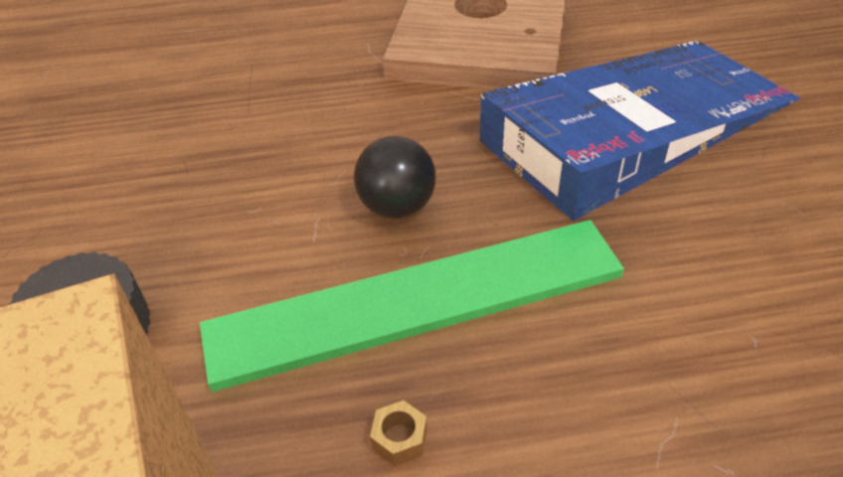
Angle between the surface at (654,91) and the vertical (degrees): 80
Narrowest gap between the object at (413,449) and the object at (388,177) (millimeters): 98
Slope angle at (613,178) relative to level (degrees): 90
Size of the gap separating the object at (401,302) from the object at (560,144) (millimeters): 7
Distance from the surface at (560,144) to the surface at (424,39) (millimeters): 140
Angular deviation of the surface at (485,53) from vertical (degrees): 90
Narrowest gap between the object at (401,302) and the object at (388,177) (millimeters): 28
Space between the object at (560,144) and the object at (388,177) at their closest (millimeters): 45
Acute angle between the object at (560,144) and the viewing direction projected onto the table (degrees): 59
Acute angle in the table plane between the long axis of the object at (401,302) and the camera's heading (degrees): 74
